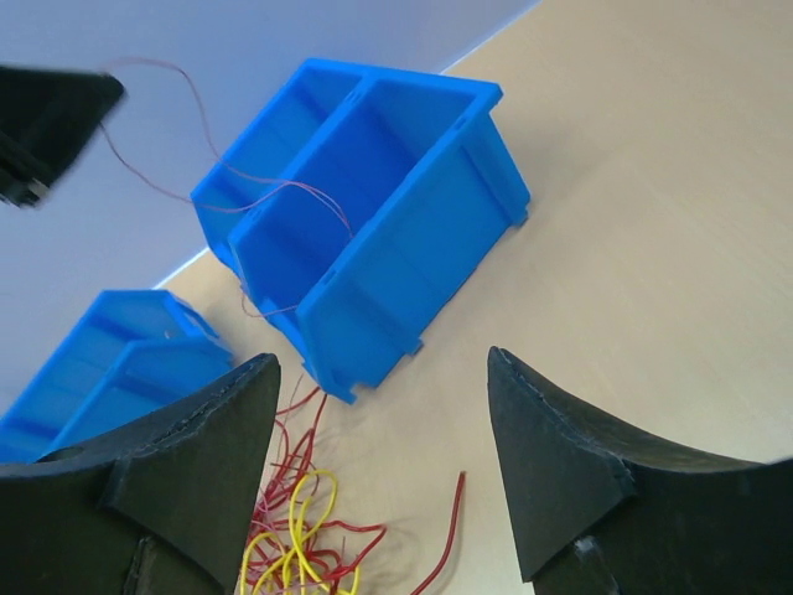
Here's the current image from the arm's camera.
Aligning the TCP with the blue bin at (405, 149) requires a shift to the right.
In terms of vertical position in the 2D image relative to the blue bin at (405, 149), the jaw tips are further down.
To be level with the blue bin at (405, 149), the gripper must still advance 33 centimetres.
